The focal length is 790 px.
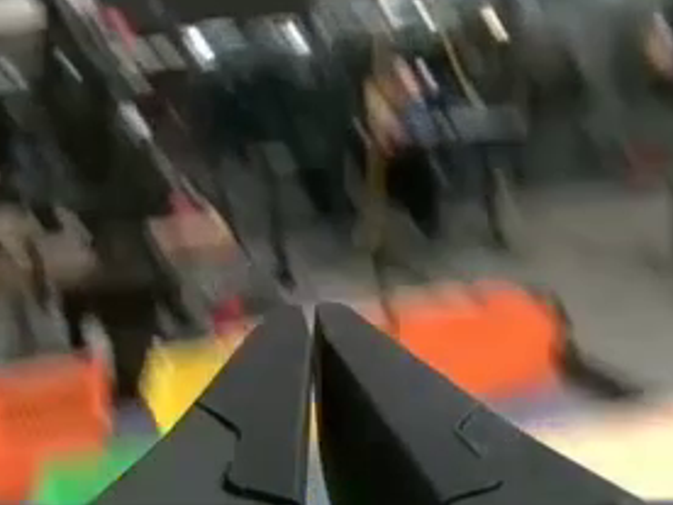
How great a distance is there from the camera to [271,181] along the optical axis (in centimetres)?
469.2

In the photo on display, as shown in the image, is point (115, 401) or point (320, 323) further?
point (115, 401)

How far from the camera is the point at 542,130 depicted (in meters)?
5.082

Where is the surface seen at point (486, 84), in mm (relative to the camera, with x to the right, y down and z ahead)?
(903, -1036, 4949)

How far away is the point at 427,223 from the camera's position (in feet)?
16.296

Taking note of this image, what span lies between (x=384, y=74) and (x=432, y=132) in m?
0.467

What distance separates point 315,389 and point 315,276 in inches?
174.00

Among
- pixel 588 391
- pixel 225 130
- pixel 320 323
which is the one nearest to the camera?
pixel 320 323

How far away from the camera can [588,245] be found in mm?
4640

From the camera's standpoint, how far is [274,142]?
15.246 ft

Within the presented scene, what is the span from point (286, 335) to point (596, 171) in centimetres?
538.8

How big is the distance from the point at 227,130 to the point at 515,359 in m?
4.031

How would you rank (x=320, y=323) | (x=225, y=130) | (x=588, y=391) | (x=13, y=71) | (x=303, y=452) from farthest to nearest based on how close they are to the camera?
(x=225, y=130), (x=588, y=391), (x=13, y=71), (x=320, y=323), (x=303, y=452)

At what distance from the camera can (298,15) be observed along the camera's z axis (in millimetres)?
4568

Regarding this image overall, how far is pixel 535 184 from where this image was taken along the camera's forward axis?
511.5 centimetres

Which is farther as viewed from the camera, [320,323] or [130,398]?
[130,398]

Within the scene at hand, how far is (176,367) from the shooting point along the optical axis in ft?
2.290

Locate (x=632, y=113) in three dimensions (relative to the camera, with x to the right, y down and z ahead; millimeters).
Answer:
(1855, -886, 5207)

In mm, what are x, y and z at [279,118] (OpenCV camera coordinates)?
(-346, -790, 4628)

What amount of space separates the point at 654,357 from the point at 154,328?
262.8 centimetres

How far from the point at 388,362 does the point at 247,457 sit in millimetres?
26

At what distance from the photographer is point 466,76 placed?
4912 millimetres

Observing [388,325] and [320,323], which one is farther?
[388,325]
